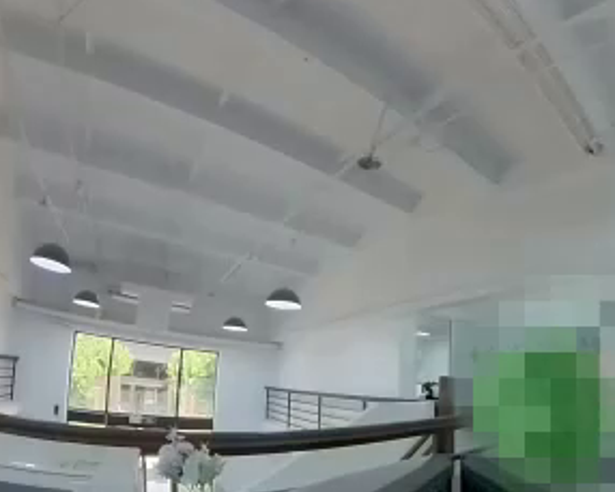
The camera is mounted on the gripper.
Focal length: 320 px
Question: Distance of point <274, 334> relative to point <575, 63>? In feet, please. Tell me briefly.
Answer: Close to 20.7 ft.

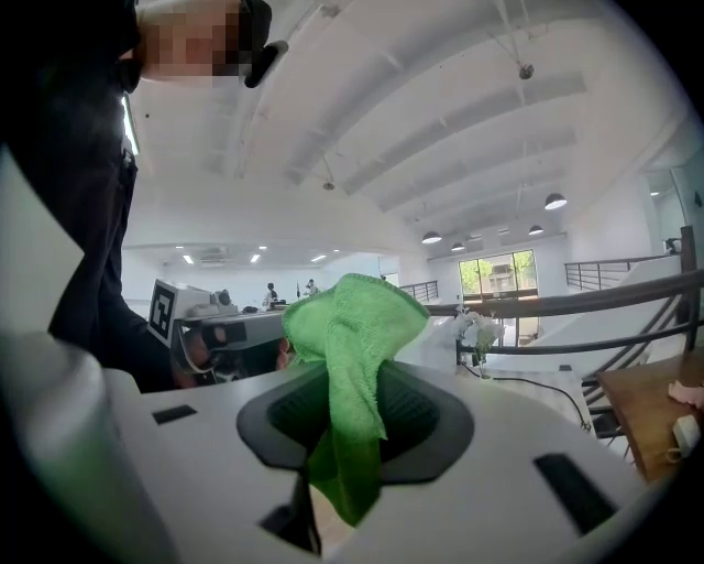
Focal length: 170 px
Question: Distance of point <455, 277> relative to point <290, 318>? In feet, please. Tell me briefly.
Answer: Close to 21.7 ft.

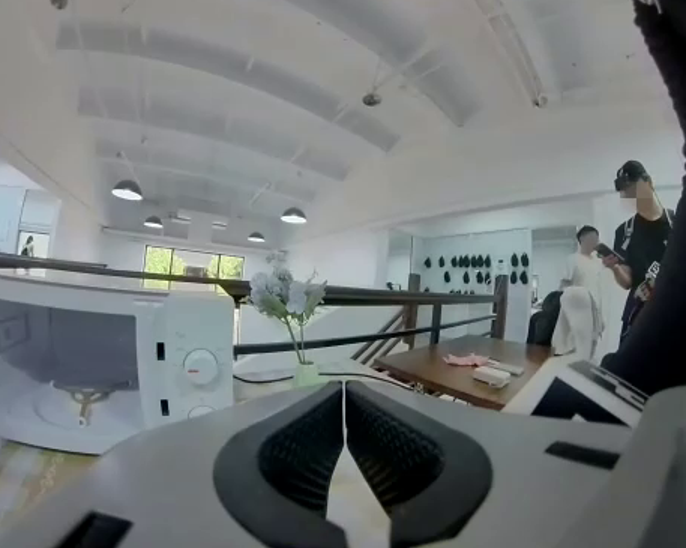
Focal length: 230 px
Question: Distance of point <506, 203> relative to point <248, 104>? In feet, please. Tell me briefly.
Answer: Close to 12.2 ft.

